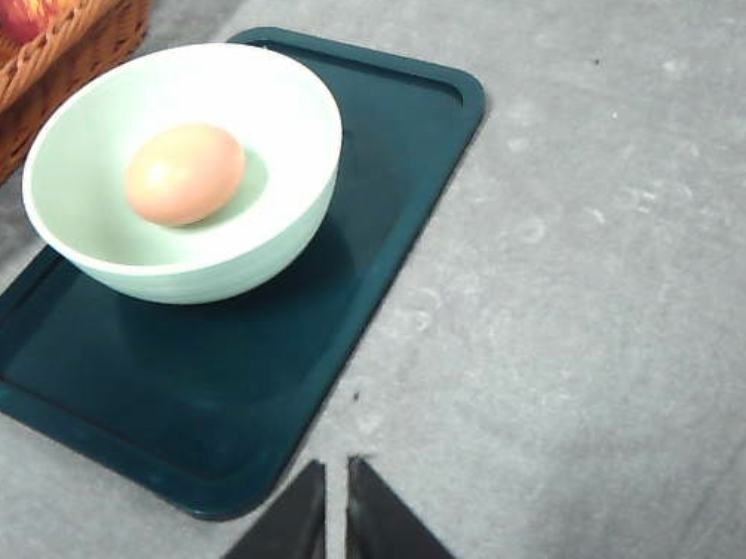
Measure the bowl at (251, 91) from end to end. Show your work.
Actual span ≈ 12.7 cm
Edge pixels: (24, 173), (335, 173)
Span in pixels = 335 - 24 = 311 px
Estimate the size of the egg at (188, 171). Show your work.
Actual span ≈ 5.6 cm
Edge pixels: (130, 201), (241, 145)
Span in pixels = √((241 - 130)² + (201 - 145)²) = 124 px
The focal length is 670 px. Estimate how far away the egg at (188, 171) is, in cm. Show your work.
Depth = focal length · actual span / span in pixels = 670 · 5.6 / 124 = 30.3 cm
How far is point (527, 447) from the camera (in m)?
0.26
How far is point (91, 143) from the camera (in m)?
0.30
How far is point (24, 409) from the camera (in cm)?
28.4
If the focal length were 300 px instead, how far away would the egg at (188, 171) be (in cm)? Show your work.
Depth = focal length · actual span / span in pixels = 300 · 5.6 / 124 = 13.5 cm
